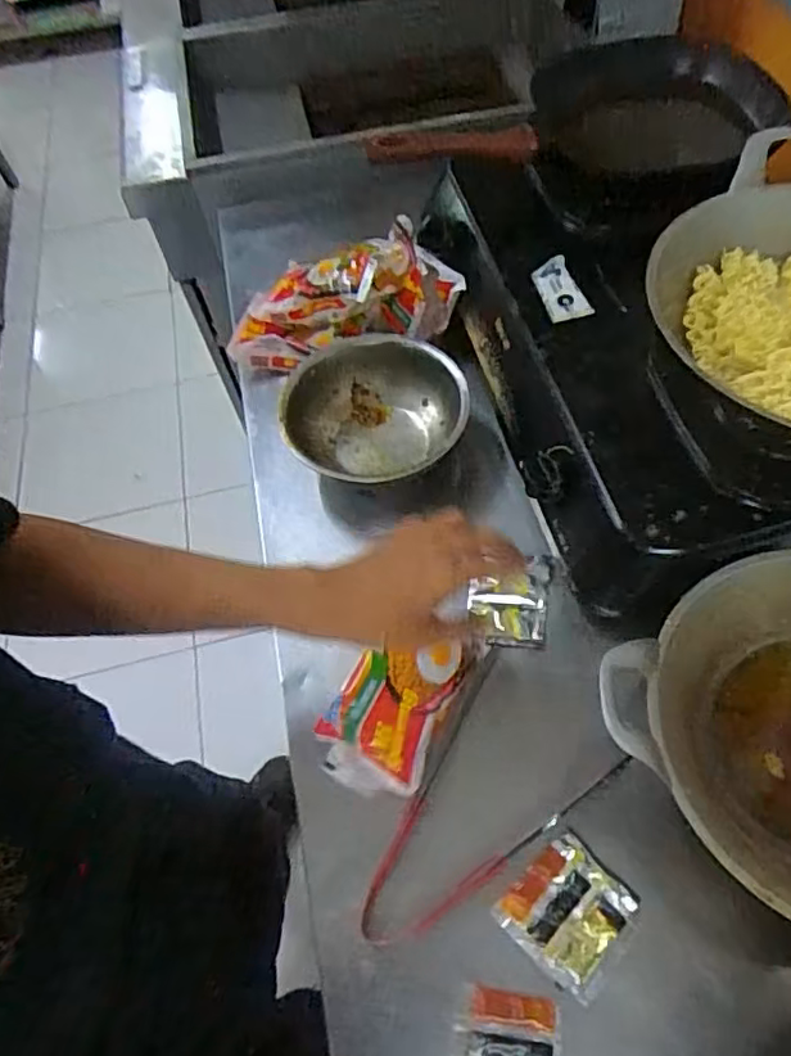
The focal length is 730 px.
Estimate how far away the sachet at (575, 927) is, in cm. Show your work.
Opposite edges: (511, 883), (603, 976)
Actual size ≈ 9.2 cm
Apparent size = √((603 − 511)² + (976 − 883)²) = 131 px
Distance from the camera = focal length × actual size ÷ apparent size = 730 × 9.2 ÷ 131 = 51.3 cm
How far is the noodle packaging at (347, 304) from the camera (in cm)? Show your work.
Opposite edges: (231, 357), (445, 264)
Actual size ≈ 25.6 cm
Apparent size = √((445 − 231)² + (357 − 264)²) = 233 px
Distance from the camera = focal length × actual size ÷ apparent size = 730 × 25.6 ÷ 233 = 80.2 cm
